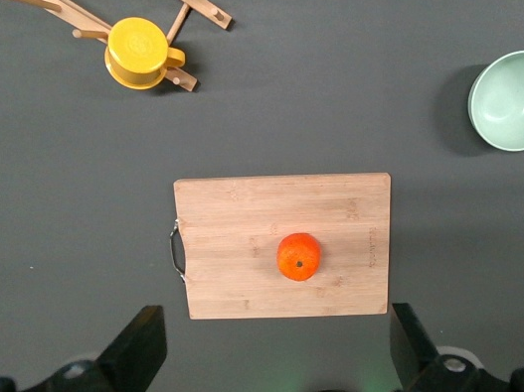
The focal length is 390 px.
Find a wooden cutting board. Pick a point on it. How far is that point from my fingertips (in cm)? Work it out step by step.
Where the fingertips would meet: at (279, 329), depth ≈ 16.4 cm
Wooden cutting board: at (231, 229), depth ≈ 60.5 cm
Forward = object depth − fingertip depth = 60.5 − 16.4 = 44.1 cm
Right of the fingertips ≈ -10.3 cm
Down from the fingertips ≈ 1.0 cm
Total distance = √(forward² + right² + down²) = √(44.1² + (-10.3)² + 1.0²) = 45.3 cm
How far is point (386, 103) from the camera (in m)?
0.572
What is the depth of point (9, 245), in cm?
62.1
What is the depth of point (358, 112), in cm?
57.5
